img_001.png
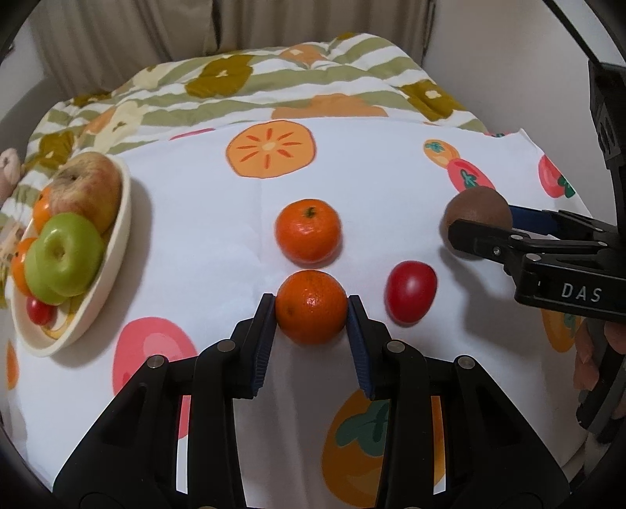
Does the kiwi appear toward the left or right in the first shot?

Right

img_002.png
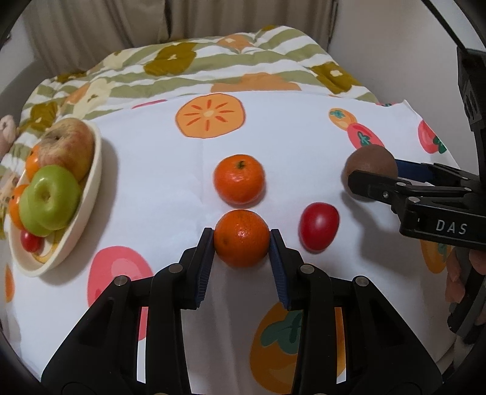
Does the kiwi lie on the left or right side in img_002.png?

Right

